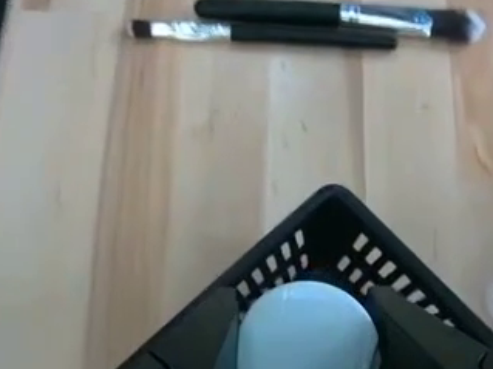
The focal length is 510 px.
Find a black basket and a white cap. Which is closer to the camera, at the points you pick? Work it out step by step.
Black basket: at (331, 246), depth: about 19.9 cm
White cap: at (306, 348), depth: about 8.9 cm
Compare the depths: 8.9 < 19.9
Closer to the camera: white cap
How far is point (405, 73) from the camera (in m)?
0.248
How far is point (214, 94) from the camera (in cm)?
24.7
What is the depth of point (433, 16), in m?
0.249
